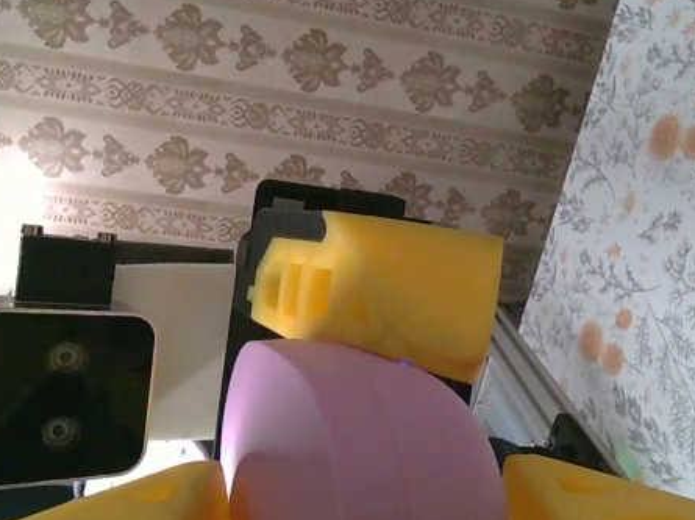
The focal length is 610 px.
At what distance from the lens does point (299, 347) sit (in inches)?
3.67

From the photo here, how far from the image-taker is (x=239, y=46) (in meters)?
0.661

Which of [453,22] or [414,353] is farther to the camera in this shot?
[453,22]

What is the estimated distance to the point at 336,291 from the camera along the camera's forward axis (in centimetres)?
10.9

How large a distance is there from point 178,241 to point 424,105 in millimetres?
333

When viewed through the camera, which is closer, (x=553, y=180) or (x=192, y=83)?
(x=192, y=83)

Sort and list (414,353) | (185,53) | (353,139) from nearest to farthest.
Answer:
(414,353) → (185,53) → (353,139)

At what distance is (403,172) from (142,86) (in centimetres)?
31.1

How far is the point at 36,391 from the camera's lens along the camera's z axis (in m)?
0.143

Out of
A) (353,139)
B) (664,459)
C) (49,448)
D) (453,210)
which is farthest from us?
(453,210)

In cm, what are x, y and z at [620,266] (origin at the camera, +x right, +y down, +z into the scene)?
(25.3, 0.6, 55.8)

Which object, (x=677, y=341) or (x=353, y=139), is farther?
(x=353, y=139)

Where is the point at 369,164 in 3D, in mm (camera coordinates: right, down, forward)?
(26, -114, 727)

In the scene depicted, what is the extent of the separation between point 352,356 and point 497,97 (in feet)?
2.221

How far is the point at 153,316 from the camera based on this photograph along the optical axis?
0.563ft

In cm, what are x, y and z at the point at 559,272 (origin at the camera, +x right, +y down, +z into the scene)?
(23.3, 1.4, 66.5)

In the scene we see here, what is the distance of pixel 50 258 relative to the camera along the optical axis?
15.4 cm

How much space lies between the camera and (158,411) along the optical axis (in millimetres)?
175

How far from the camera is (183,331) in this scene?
176 millimetres

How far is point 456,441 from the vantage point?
0.080 m

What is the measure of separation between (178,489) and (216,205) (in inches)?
26.24

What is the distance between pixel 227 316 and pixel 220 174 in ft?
1.825

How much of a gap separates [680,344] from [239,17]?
528mm
